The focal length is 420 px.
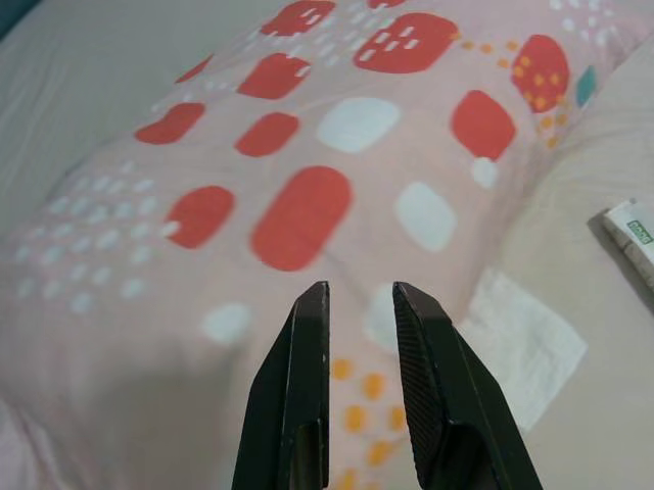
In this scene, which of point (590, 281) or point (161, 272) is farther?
point (590, 281)

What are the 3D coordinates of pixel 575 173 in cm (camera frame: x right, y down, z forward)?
(26.7, -7.5, 44.7)

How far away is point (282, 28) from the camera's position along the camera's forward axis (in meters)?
0.383

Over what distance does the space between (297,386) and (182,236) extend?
211 mm

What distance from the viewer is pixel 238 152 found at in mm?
295

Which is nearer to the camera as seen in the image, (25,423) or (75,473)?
(75,473)

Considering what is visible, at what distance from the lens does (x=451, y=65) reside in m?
0.319

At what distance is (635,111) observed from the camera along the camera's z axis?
521 mm

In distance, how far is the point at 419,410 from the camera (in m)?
0.083

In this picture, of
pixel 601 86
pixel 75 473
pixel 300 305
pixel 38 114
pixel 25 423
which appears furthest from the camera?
pixel 38 114

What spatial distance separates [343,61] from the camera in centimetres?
33.4

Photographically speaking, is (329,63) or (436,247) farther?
(329,63)

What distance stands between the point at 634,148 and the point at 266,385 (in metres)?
0.561

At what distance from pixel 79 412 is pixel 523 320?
0.331 meters

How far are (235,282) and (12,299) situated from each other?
15.9 cm

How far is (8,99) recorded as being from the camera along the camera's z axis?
63.1 centimetres

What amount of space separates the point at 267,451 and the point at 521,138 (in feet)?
1.040

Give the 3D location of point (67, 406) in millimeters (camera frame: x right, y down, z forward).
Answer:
(-148, 94, 235)

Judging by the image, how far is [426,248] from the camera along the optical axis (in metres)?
0.263

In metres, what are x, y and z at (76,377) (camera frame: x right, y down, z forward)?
(-0.145, 0.078, 0.237)

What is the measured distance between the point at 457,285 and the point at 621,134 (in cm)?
38.0

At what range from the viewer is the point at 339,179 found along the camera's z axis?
0.269 metres

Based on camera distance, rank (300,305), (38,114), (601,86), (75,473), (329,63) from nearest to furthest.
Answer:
1. (300,305)
2. (75,473)
3. (329,63)
4. (601,86)
5. (38,114)
